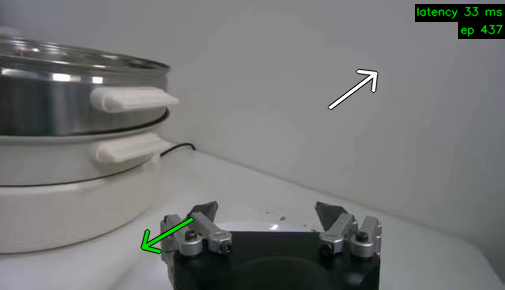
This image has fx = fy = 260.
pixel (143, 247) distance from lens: 0.34 m
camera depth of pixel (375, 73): 0.49 m
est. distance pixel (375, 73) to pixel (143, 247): 0.48 m
